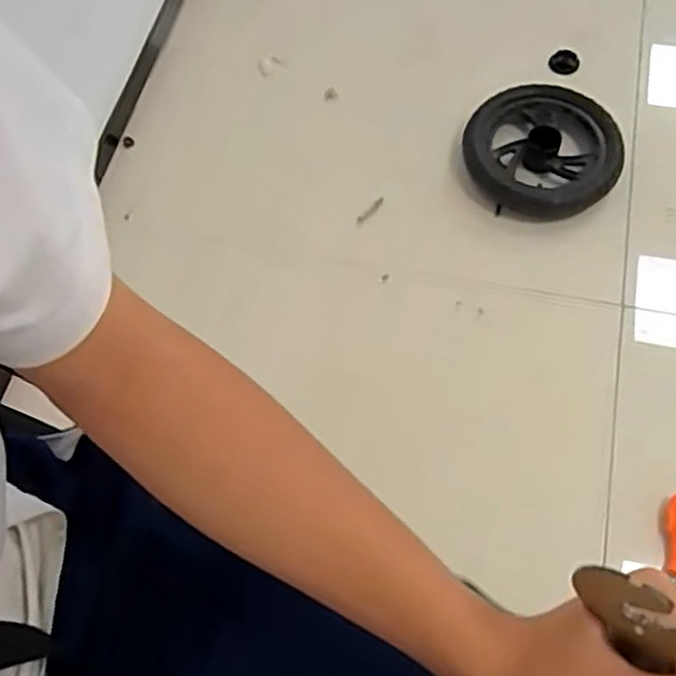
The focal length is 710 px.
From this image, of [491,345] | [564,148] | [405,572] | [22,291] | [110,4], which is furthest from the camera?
[110,4]

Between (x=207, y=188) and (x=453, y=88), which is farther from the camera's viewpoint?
(x=453, y=88)

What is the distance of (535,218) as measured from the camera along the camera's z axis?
119.8 centimetres

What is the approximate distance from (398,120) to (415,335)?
0.457 m

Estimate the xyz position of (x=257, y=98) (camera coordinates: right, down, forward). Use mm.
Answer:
(-159, -471, 1396)

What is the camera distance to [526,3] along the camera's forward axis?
1.555 metres

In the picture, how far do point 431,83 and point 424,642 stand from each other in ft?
4.235

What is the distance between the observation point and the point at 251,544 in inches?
13.53

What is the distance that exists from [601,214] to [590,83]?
1.692ft

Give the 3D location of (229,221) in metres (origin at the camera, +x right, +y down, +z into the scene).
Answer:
(-0.182, -0.196, 1.189)

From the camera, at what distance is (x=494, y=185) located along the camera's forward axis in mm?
1215

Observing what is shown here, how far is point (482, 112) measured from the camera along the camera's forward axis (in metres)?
1.238

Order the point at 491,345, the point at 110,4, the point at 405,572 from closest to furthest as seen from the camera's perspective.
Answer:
the point at 405,572
the point at 491,345
the point at 110,4

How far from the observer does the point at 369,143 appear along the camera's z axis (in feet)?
4.323

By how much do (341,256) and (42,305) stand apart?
90.4cm

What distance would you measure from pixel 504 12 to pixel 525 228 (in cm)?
64.4

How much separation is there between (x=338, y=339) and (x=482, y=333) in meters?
0.236

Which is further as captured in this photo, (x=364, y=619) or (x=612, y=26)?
(x=612, y=26)

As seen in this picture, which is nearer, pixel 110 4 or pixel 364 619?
pixel 364 619

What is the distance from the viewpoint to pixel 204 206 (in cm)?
119.0

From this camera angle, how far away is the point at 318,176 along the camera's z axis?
126.3 cm

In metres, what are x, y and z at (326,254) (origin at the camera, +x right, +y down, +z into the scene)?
(-0.020, -0.138, 1.178)

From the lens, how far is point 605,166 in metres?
1.213
